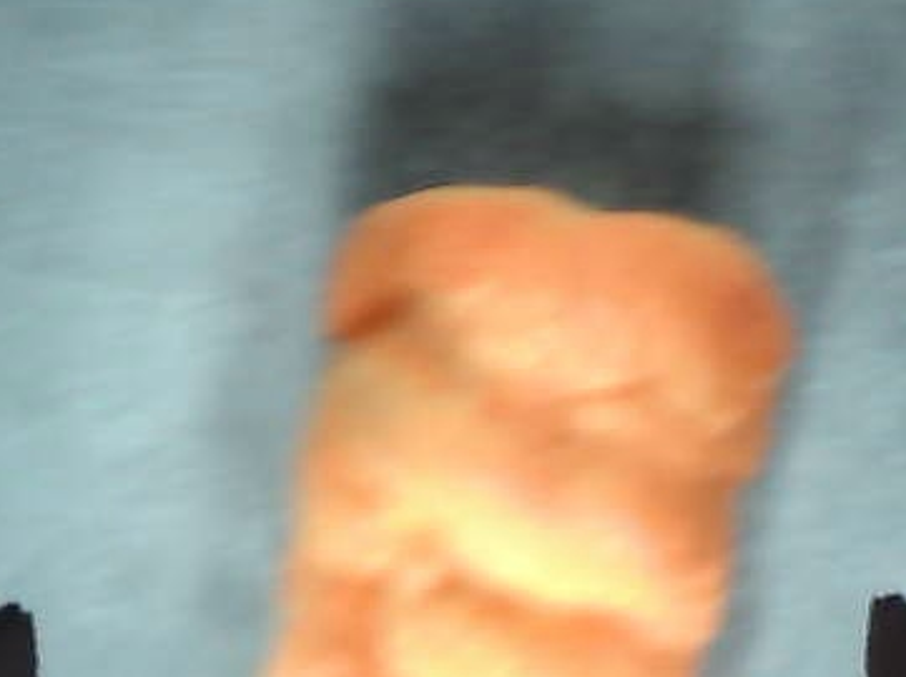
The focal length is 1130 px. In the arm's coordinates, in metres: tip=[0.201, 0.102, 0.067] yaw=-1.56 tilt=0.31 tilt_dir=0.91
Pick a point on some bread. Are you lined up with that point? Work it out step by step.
Bread: pixel (505, 598)
Spot straight below the gripper: (469, 616)
Error right in the image ~ 0.004 m
Error up in the image ~ 0.002 m
Image right, in the arm's axes = (cos(yaw), sin(yaw)) = (cos(-1.56), sin(-1.56)) = (0.011, -1.000)
Image up, in the arm's axes = (-sin(yaw), cos(yaw)) = (1.000, 0.011)
Move = error right * image right + error up * image up = 0.004 * (0.011, -1.000) + 0.002 * (1.000, 0.011) = (0.002, -0.004) m
Goal = tip + move = (0.201, 0.102) + (0.002, -0.004) = (0.203, 0.098) m
Length of the move = sqrt(0.002**2 + (-0.004)**2) = 0.004 m
Lined up (within 0.02 m)? 0.004 < 0.02, so yes
